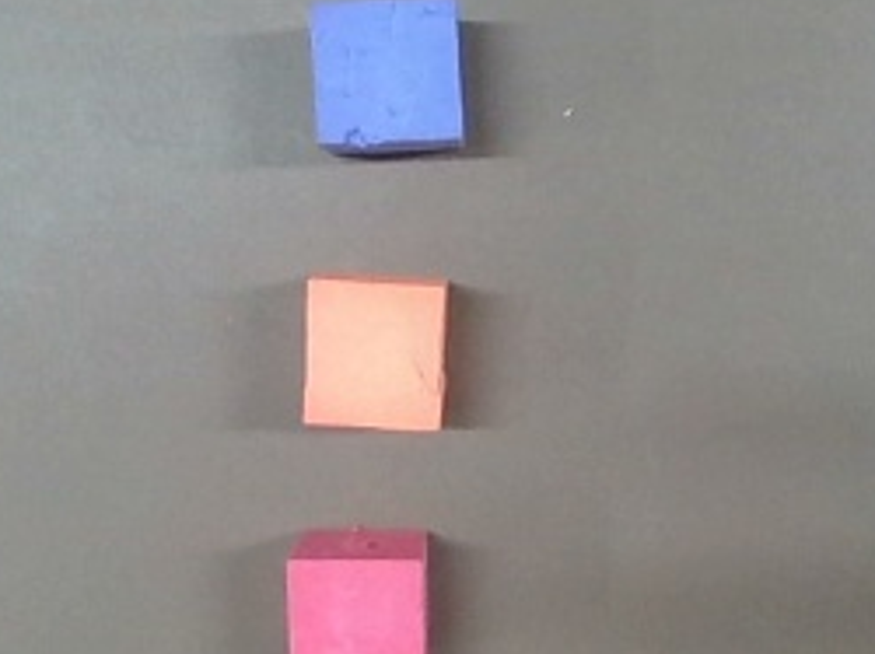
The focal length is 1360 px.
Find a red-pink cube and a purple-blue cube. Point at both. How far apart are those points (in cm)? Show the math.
Red-pink cube: pixel (362, 610), depth ≈ 60.1 cm
Purple-blue cube: pixel (390, 75), depth ≈ 56.7 cm
Difference in the image plane ≈ 22.8 cm
Depth difference = 60.1 - 56.7 = 3.4 cm
Straight-line distance = √(difference in the image plane² + depth difference²) = √(22.8² + 3.4²) = 23.1 cm
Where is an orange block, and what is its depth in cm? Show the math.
Position in the image: (376, 358)
Opposite edges: (373, 427), (378, 277)
Size in pixels = √((378 - 373)² + (427 - 277)²) = 150 px
Real size ≈ 6.5 cm
Distance = focal length · real size / size in pixels = 1360 · 6.5 / 150 = 58.9 cm
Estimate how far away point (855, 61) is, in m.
0.622
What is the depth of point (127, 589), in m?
0.661
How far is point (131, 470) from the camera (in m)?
0.652
